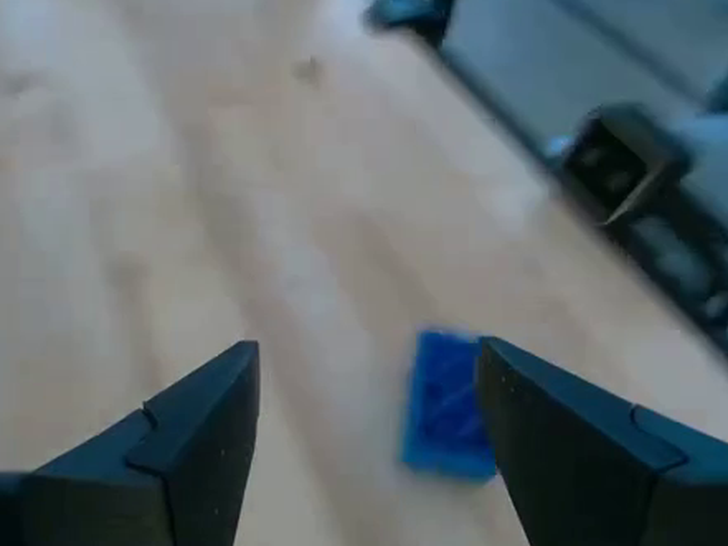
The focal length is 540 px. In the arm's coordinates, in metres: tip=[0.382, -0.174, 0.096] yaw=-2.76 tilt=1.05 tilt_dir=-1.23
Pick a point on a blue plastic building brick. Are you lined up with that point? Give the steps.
Blue plastic building brick: pixel (448, 449)
Going straight down, the gripper lands at: (325, 501)
Error right in the picture ≈ 0.039 m
Error up in the picture ≈ 0.010 m
Picture right, in the arm's axes = (cos(yaw), sin(yaw)) = (cos(-2.76), sin(-2.76)) = (-0.928, -0.372)
Picture up, in the arm's axes = (-sin(yaw), cos(yaw)) = (0.372, -0.928)
Move = error right * picture right + error up * picture up = 0.039 * (-0.928, -0.372) + 0.010 * (0.372, -0.928) = (-0.032, -0.024) m
Goal = tip + move = (0.382, -0.174) + (-0.032, -0.024) = (0.350, -0.198) m
Distance to move = sqrt((-0.032)^2 + (-0.024)^2) = 0.040 m
Lined up (within 0.02 m)? 0.040 >= 0.02, so no
